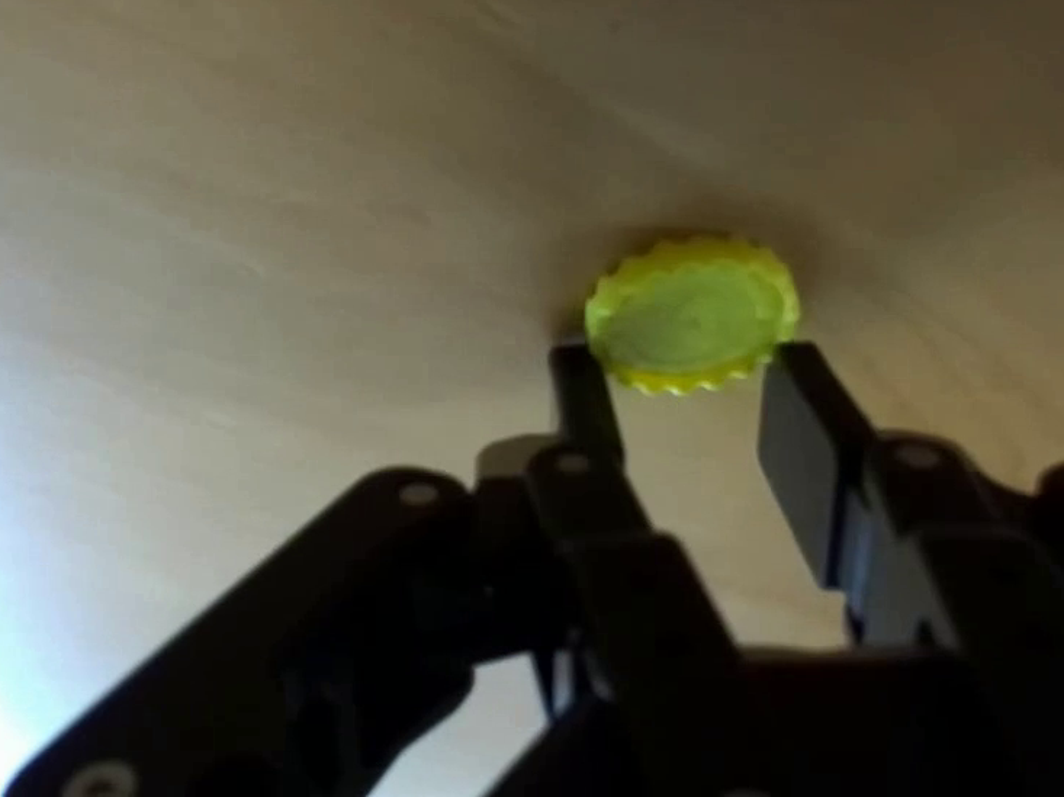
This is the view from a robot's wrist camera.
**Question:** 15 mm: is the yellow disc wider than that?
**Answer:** yes

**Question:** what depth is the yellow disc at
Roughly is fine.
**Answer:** roughly 156 mm

